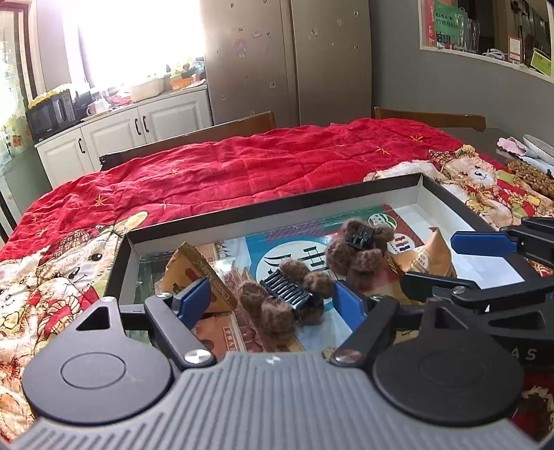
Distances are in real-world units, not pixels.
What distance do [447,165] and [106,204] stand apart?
53.6 centimetres

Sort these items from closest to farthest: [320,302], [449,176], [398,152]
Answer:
[320,302] < [449,176] < [398,152]

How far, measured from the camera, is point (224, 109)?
46.84 inches

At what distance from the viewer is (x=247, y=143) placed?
453 mm

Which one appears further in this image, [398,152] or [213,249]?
[398,152]

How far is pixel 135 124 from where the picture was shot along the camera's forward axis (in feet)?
4.59

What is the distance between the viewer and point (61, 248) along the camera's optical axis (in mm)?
257

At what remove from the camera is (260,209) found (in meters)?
0.23

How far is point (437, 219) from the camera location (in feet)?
0.78

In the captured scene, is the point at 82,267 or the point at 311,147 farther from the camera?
the point at 311,147

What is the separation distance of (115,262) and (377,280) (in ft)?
0.69

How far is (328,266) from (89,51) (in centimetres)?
234.9

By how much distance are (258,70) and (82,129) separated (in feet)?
3.99

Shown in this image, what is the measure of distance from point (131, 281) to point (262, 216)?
133 millimetres

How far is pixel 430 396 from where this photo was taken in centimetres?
3.9

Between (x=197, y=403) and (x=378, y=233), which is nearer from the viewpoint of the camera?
(x=197, y=403)

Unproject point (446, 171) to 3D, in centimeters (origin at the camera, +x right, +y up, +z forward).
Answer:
(26.5, 7.6, 33.0)

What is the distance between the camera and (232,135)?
60.6 cm

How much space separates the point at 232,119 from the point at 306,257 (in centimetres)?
117.4

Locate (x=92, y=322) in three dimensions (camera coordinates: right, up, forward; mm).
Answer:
(-70, -39, 75)

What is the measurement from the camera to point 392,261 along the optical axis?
19.1cm

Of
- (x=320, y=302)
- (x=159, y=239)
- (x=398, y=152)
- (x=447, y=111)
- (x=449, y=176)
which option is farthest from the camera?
(x=447, y=111)

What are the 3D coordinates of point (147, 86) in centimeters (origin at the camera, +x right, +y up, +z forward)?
(-82.6, 87.3, 136.6)
